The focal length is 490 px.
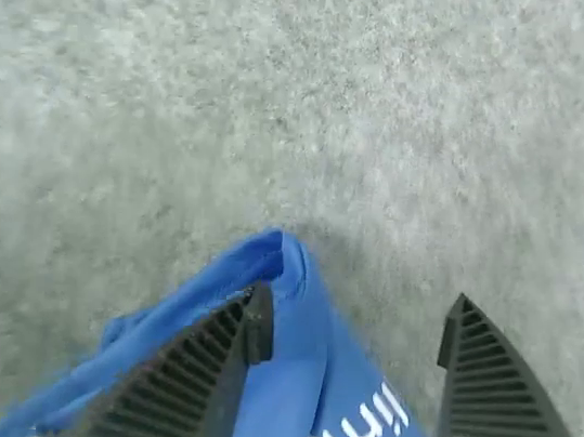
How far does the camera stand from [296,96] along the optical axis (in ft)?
0.67

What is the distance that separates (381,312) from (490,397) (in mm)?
121

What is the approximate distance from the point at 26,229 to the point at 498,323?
0.20 meters

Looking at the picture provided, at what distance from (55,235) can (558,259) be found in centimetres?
21.4

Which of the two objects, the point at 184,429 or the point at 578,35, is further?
the point at 578,35

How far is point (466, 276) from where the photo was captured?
0.21 m

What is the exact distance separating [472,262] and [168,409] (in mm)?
162

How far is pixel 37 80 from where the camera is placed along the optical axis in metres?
0.19

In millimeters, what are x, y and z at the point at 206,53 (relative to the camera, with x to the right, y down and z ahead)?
(-34, -66, 198)

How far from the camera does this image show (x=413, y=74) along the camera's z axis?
20.8 cm

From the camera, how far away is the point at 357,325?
0.21 meters

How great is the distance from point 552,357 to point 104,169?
0.21 meters

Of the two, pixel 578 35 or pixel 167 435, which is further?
pixel 578 35

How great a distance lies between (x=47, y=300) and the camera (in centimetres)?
19.5

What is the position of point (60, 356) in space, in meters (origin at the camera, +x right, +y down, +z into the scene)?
(-0.091, 0.055, 0.196)

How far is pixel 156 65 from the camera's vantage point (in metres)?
0.20

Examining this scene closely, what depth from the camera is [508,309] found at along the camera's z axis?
21.6cm

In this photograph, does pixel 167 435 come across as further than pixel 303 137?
No

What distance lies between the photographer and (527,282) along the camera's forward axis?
0.22m

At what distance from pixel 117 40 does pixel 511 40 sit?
6.52 inches

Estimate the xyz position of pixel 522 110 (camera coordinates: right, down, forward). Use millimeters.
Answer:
(102, -48, 214)
